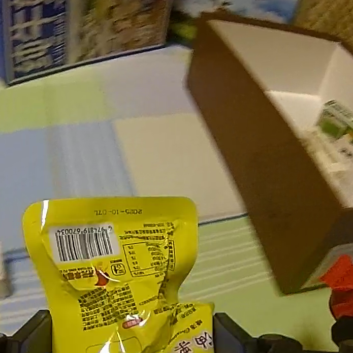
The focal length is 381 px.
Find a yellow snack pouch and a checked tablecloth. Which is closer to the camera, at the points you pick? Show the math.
Yellow snack pouch: at (128, 302), depth ~ 14.5 cm
Checked tablecloth: at (52, 149), depth ~ 40.2 cm
Comparison: 14.5 < 40.2
Closer: yellow snack pouch
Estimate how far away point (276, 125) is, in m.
0.298
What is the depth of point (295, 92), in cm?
54.9
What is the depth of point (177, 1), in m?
0.553
